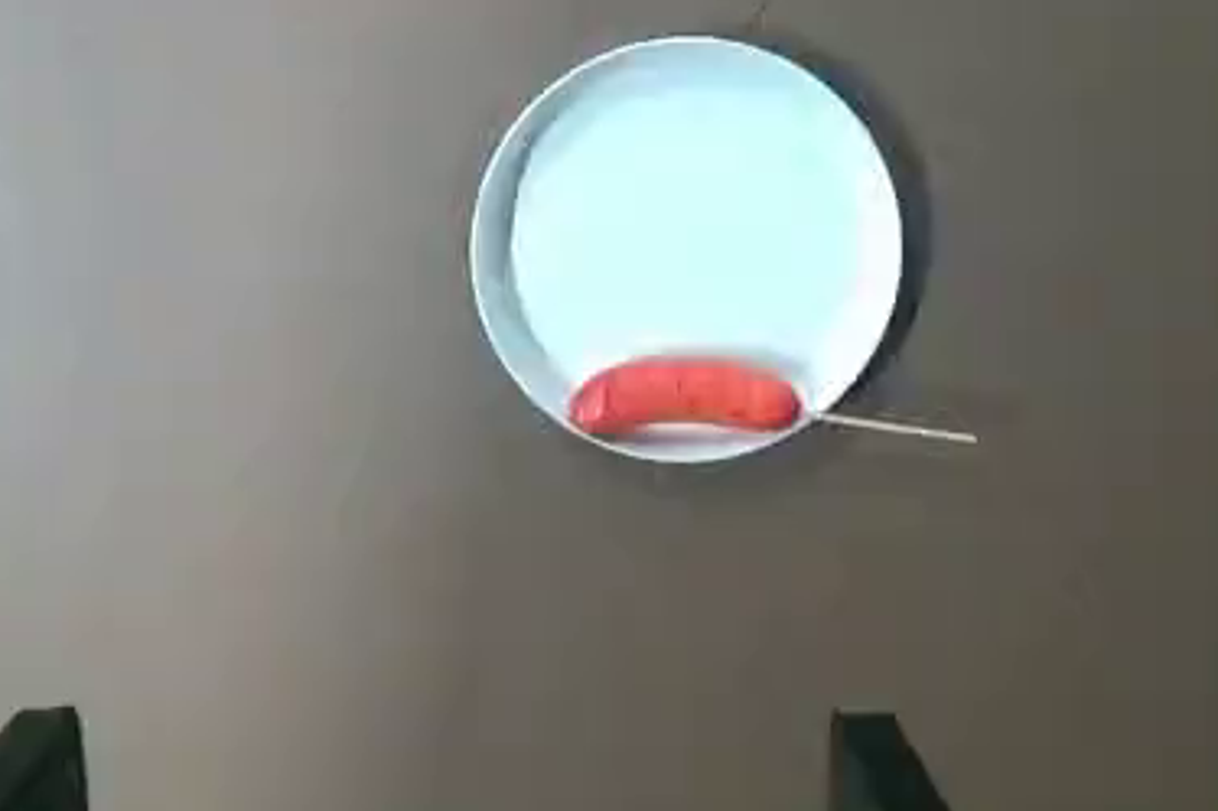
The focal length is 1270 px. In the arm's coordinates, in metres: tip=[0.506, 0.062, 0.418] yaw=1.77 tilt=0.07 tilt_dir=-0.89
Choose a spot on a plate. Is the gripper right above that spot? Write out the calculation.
Plate: at (685, 197)
Where the gripper would land: (576, 270)
Gap right in the picture ≈ 0.048 m
Gap up in the picture ≈ 0.032 m
Picture right, in the arm's axes = (cos(yaw), sin(yaw)) = (cos(1.77), sin(1.77)) = (-0.198, 0.980)
Picture up, in the arm's axes = (-sin(yaw), cos(yaw)) = (-0.980, -0.198)
Move = gap right × picture right + gap up × picture up = 0.048 × (-0.198, 0.980) + 0.032 × (-0.980, -0.198) = (-0.041, 0.041) m
Goal = tip + move = (0.506, 0.062) + (-0.041, 0.041) = (0.465, 0.103) m
Distance to move = √((-0.041)² + 0.041²) = 0.058 m
Lined up (within 0.02 m)? 0.058 ≥ 0.02, so no
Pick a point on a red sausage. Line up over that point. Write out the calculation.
Red sausage: at (721, 392)
Where the gripper would land: (576, 270)
Gap right in the picture ≈ 0.062 m
Gap up in the picture ≈ -0.049 m
Picture right, in the arm's axes = (cos(yaw), sin(yaw)) = (cos(1.77), sin(1.77)) = (-0.198, 0.980)
Picture up, in the arm's axes = (-sin(yaw), cos(yaw)) = (-0.980, -0.198)
Move = gap right × picture right + gap up × picture up = 0.062 × (-0.198, 0.980) + (-0.049) × (-0.980, -0.198) = (0.036, 0.070) m
Goal = tip + move = (0.506, 0.062) + (0.036, 0.070) = (0.542, 0.132) m
Distance to move = √(0.036² + 0.070²) = 0.079 m
Lined up already (within 0.02 m)? 0.079 ≥ 0.02, so no
